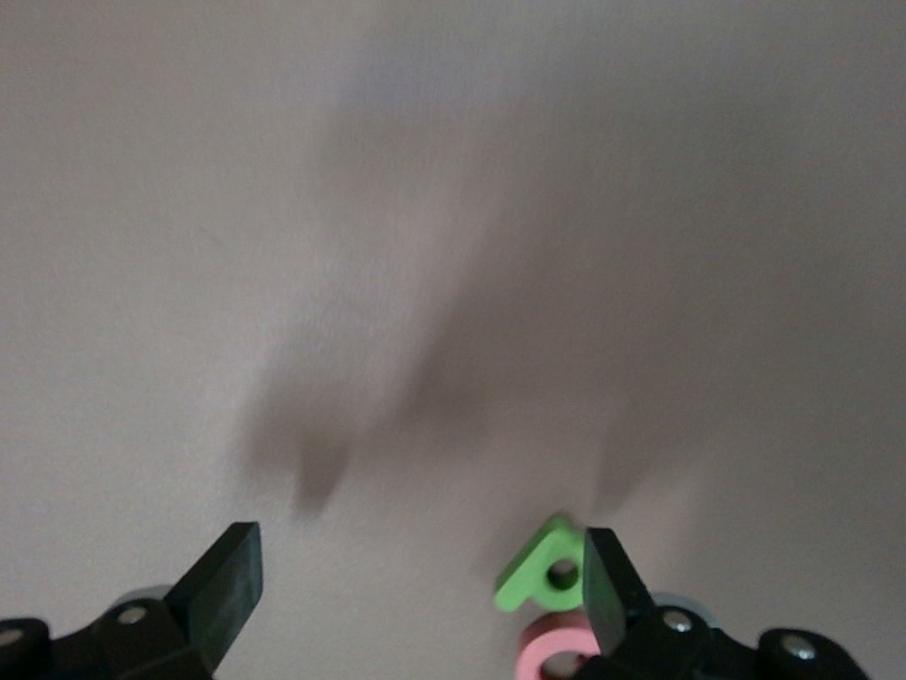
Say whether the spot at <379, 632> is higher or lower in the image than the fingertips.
Lower.
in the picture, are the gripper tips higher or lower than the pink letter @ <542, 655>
Higher.
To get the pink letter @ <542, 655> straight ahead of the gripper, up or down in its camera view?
Down.
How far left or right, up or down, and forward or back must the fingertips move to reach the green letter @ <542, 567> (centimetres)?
3.7 cm right, 0.6 cm down, 0.4 cm forward.
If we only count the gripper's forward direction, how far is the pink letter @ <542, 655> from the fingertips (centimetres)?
0.7 cm.
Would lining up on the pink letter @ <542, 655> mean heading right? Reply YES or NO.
YES.
